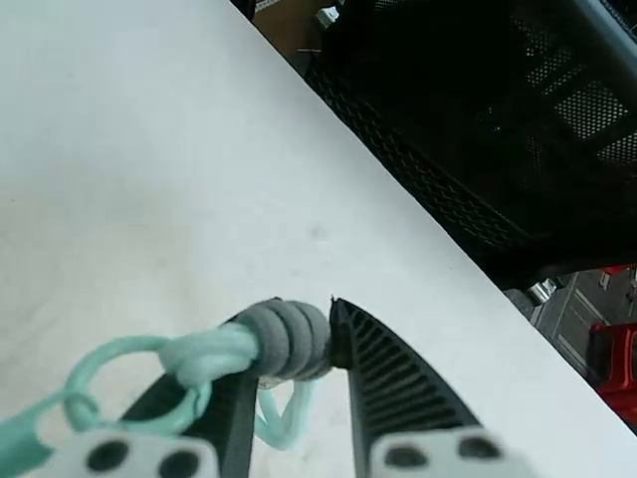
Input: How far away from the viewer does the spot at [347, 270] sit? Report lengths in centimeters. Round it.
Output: 33cm
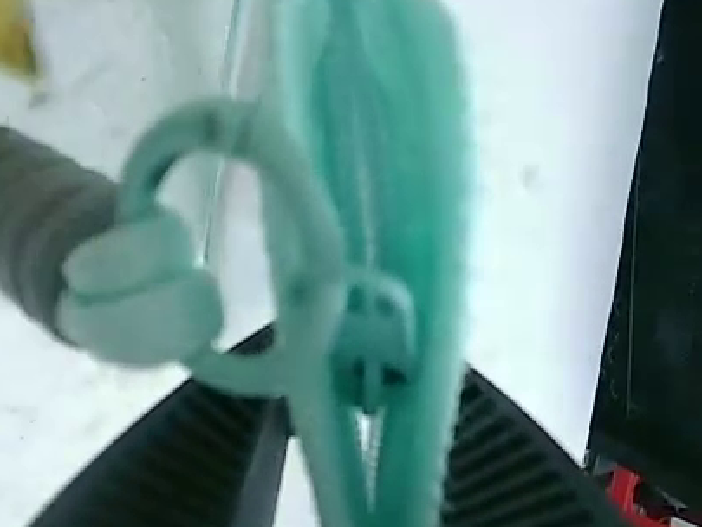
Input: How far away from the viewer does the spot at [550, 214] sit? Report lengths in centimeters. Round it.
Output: 44cm
